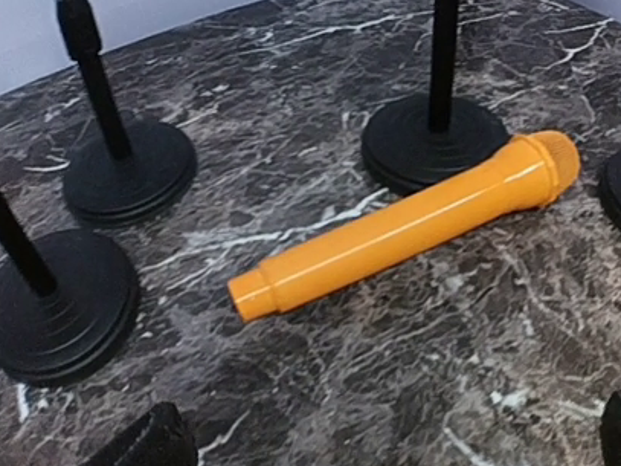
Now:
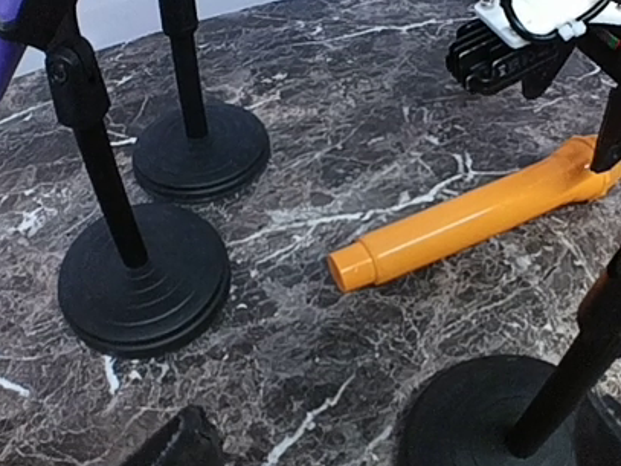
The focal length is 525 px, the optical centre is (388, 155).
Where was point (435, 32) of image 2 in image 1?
[392, 29]
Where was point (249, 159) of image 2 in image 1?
[169, 179]
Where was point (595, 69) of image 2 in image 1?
[567, 56]
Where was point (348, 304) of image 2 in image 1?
[252, 333]
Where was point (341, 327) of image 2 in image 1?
[241, 359]
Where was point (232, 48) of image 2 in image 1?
[179, 61]
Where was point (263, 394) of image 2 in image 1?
hidden
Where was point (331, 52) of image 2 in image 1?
[277, 59]
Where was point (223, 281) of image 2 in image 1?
[126, 310]
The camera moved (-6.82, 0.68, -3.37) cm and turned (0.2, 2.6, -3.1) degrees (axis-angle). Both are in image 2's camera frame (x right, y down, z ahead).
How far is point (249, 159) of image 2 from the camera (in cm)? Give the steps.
Match in image 1: (169, 179)
Lens distortion: too large to triangulate
Estimated depth ≈ 37.0 cm
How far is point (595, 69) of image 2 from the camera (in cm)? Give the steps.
Match in image 1: (567, 56)
Lens distortion: too large to triangulate
Estimated depth ≈ 55.6 cm
